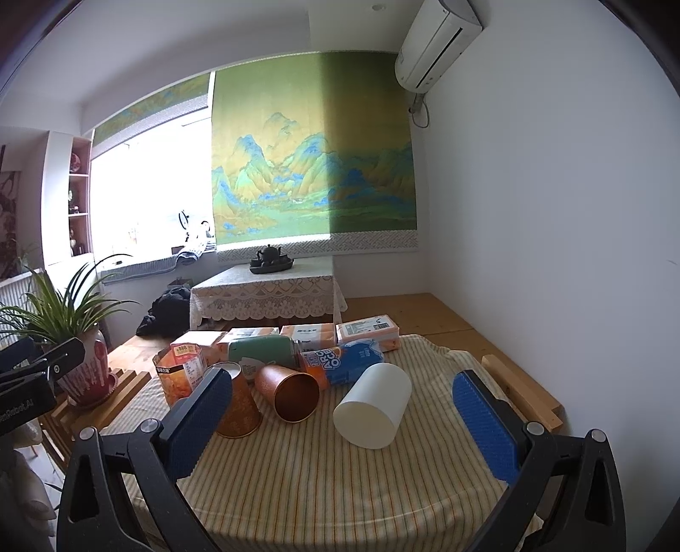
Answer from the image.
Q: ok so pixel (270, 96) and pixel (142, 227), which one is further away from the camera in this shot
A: pixel (142, 227)
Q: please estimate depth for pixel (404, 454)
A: 0.25 metres
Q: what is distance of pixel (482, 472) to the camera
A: 0.20 metres
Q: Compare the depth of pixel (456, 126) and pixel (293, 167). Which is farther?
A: pixel (293, 167)
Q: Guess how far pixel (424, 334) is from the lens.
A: 1.26 metres
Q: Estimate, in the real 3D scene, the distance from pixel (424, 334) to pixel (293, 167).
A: 1.37 metres
